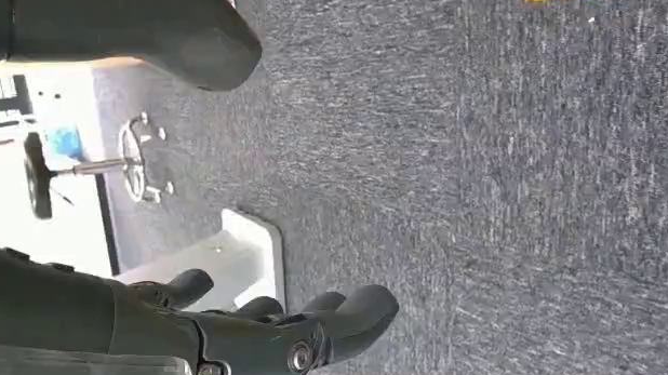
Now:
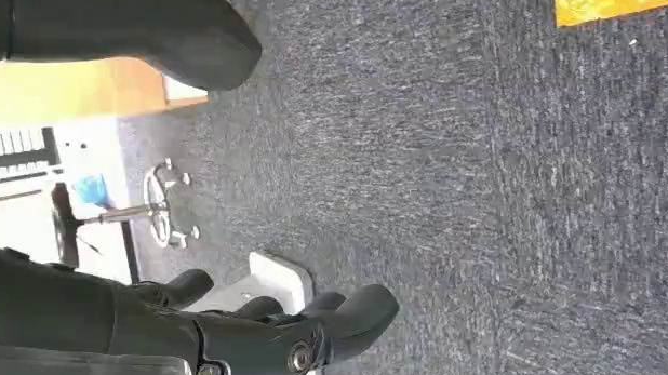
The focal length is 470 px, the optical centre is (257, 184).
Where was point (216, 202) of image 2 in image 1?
[191, 158]
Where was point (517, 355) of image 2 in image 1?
[465, 310]
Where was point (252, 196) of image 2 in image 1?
[227, 153]
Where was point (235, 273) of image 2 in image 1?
[207, 229]
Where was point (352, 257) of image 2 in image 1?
[321, 216]
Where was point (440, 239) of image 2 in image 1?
[403, 201]
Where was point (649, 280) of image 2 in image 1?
[584, 244]
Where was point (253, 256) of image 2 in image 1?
[225, 213]
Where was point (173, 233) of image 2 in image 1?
[147, 188]
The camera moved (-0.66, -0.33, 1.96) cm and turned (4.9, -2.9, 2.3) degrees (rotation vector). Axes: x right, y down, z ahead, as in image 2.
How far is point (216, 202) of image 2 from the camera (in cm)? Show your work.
Same point in image 1: (191, 158)
Lens distortion: small
Without the rotation = (191, 158) rotated by (-4.9, 2.9, -2.3) degrees = (215, 200)
Shift in y = 200 - 202 = -2 px, too small to triangulate
Depth by eye ~ 146.0 cm
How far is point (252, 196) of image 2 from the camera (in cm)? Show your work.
Same point in image 1: (227, 153)
Lens distortion: small
Without the rotation = (227, 153) rotated by (-4.9, 2.9, -2.3) degrees = (250, 194)
Shift in x = 250 - 252 = -2 px, too small to triangulate
Depth by eye ~ 126.0 cm
